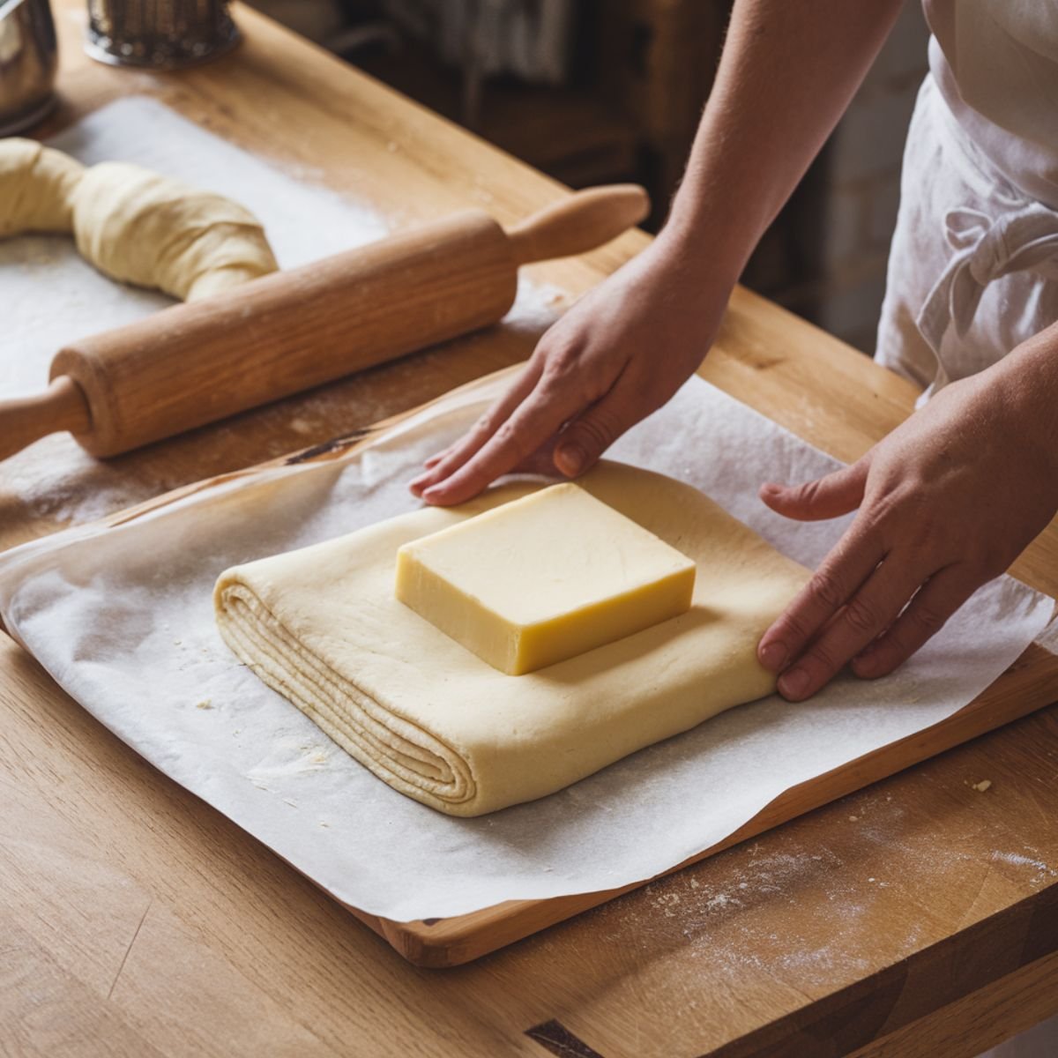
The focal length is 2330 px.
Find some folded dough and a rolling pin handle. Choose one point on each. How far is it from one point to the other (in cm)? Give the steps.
Folded dough: pixel (476, 704), depth ≈ 102.4 cm
Rolling pin handle: pixel (578, 222), depth ≈ 137.5 cm
Difference in the image plane ≈ 26.3 cm
Depth difference = 137.5 − 102.4 = 35.1 cm
Total distance = √(difference in the image plane² + depth difference²) = √(26.3² + 35.1²) = 43.9 cm
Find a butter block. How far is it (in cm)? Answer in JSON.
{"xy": [543, 578], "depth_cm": 106.5}
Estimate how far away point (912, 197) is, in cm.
128.4
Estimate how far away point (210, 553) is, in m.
1.14
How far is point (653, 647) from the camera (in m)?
1.07
